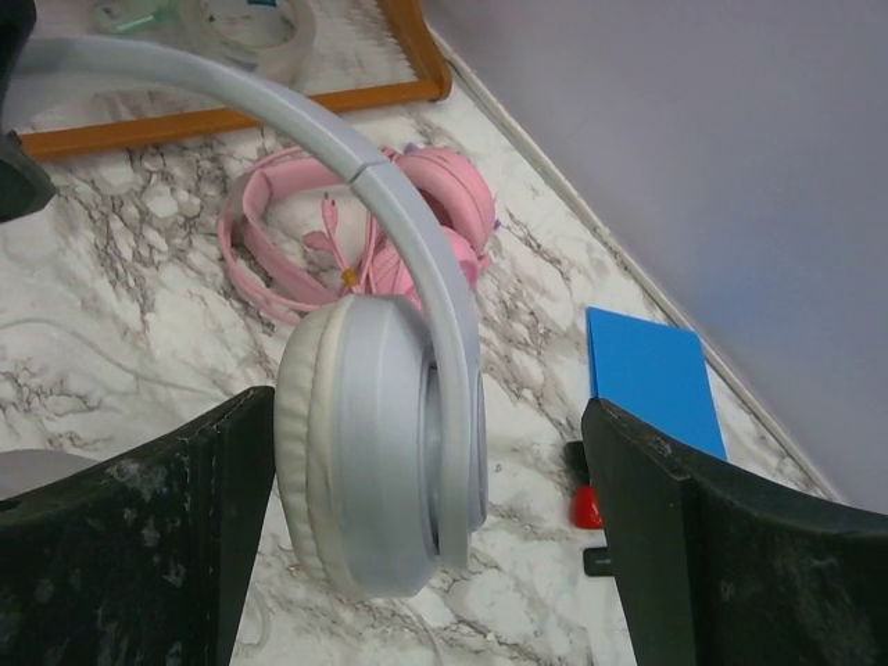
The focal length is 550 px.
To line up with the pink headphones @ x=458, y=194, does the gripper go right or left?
right
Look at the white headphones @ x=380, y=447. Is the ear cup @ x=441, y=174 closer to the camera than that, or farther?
farther
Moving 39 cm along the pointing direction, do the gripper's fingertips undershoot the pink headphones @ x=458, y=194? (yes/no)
no
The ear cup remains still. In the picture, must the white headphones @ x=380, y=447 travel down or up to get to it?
up
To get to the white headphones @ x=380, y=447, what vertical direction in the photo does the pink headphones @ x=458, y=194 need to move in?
down
